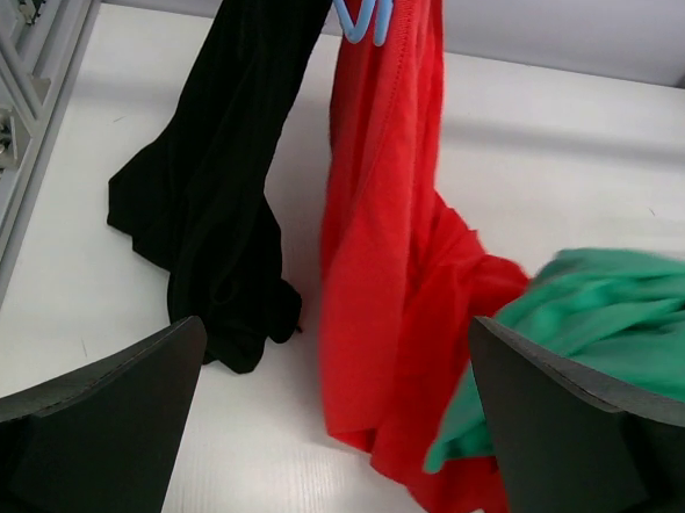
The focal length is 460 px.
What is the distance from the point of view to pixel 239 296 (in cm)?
39.8

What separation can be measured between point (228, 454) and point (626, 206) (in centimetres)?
60.3

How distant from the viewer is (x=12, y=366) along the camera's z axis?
1.208ft

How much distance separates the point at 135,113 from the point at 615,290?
51.7 centimetres

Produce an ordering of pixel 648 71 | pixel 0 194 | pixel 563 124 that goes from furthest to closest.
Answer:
pixel 648 71, pixel 563 124, pixel 0 194

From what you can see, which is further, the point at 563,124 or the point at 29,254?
the point at 563,124

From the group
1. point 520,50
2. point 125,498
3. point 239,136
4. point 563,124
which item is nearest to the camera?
point 125,498

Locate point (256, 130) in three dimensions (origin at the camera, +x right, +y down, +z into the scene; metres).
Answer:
(-0.051, -0.075, 0.273)

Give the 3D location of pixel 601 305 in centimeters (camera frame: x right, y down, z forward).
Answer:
(15.4, 2.9, 26.8)

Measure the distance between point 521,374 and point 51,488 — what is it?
0.318 ft

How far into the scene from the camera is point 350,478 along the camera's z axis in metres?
0.378

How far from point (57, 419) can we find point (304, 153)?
504 mm

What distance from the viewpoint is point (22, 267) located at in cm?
41.2

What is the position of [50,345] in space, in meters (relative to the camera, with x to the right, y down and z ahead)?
(-0.250, 0.076, 0.382)

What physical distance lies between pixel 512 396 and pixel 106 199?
46.4 cm

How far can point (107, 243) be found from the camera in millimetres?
441

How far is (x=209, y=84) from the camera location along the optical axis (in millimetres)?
417

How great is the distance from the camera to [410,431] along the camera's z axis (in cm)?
34.1

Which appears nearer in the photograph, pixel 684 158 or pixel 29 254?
pixel 29 254

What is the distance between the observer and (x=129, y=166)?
1.520ft

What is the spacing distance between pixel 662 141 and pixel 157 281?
0.780 m

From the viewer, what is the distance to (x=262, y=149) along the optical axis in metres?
0.274

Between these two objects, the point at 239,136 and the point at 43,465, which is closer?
the point at 43,465
